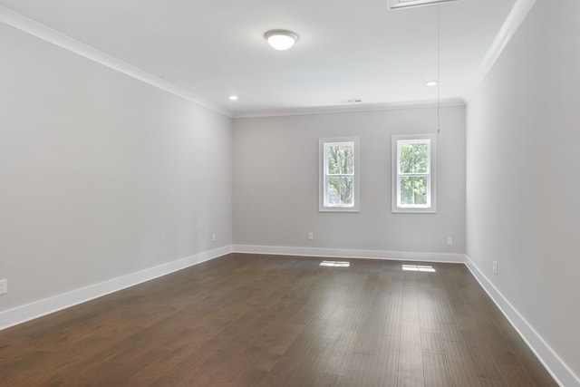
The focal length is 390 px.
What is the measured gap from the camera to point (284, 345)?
9.52ft

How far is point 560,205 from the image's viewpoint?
7.63 feet

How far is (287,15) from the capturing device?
337 centimetres

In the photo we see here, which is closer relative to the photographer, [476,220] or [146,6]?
[146,6]

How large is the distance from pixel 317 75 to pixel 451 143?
2.75m

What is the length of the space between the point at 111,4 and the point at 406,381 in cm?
349

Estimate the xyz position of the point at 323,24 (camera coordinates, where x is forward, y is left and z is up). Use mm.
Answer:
(3525, -297, 1514)

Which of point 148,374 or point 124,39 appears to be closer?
point 148,374

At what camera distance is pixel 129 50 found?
4.18m

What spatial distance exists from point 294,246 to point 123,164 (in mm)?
3549

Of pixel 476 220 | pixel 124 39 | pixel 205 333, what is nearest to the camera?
pixel 205 333

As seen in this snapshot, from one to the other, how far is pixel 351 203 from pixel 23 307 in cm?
502

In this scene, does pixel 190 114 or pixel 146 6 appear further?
pixel 190 114

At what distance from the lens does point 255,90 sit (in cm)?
580

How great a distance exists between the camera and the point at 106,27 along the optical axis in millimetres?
3604

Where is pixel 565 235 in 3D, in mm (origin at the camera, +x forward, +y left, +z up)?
(2252, -1583, -239)

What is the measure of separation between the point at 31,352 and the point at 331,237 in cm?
498

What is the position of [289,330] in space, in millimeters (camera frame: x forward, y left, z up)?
(3232, 4, -1127)

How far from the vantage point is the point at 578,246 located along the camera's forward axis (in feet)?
6.81

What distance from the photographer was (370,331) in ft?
10.5

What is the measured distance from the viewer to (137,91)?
4.90 meters

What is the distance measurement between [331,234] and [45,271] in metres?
4.53

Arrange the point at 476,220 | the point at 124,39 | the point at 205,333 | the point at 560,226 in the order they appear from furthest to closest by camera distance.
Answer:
1. the point at 476,220
2. the point at 124,39
3. the point at 205,333
4. the point at 560,226
